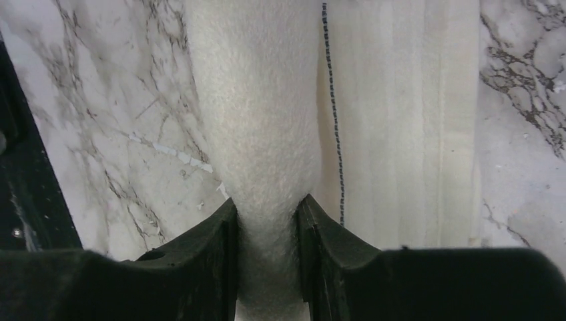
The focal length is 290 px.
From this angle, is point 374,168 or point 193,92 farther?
point 193,92

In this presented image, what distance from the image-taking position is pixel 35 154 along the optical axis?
0.299 metres

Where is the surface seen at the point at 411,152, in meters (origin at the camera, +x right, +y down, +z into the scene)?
(0.078, -0.006, 0.178)

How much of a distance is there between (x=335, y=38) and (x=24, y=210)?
0.361m

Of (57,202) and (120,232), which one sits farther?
(57,202)

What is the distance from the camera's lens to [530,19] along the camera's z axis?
0.505 feet

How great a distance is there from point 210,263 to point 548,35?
0.200 meters

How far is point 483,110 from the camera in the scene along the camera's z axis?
0.164m

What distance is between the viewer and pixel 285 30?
116 millimetres

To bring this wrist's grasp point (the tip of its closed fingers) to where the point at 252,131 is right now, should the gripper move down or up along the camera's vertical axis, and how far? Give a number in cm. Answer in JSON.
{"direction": "up", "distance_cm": 3.1}

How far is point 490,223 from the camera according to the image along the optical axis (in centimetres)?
16.6

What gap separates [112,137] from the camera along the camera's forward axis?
0.857 feet

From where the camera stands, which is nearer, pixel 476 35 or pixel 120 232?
pixel 476 35

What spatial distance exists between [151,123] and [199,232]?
183mm

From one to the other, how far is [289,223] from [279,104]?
4.9cm

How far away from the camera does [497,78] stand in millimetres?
161

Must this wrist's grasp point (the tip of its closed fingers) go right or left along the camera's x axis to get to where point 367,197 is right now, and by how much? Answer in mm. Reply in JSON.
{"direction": "right", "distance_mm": 61}

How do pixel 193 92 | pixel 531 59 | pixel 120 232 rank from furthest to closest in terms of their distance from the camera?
pixel 120 232 → pixel 193 92 → pixel 531 59

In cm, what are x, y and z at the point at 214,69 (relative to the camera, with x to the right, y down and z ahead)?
(-2.8, -3.7, 11.5)

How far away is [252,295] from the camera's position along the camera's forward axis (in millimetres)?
116

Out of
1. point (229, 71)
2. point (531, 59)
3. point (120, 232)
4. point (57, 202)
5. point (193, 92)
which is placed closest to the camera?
point (229, 71)

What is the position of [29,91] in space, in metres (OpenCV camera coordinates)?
(-0.265, -0.073, 0.296)

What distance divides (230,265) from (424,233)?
13.1 centimetres

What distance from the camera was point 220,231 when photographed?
0.094 metres

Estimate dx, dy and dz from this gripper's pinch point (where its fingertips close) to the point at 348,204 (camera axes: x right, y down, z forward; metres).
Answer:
(0.049, 0.010, 0.044)

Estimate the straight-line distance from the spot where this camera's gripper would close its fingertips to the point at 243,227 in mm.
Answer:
34

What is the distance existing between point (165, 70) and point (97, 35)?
0.279 feet
